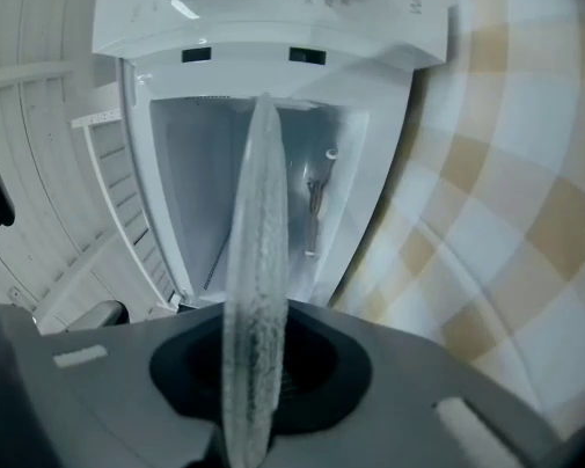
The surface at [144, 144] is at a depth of 4.4 inches.
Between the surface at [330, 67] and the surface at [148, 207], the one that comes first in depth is the surface at [330, 67].
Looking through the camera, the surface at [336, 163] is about 7.8 inches away.
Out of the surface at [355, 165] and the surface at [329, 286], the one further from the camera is the surface at [329, 286].
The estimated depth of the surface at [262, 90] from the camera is 3.8 inches.
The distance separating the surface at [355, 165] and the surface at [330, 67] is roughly 3.0 inches.
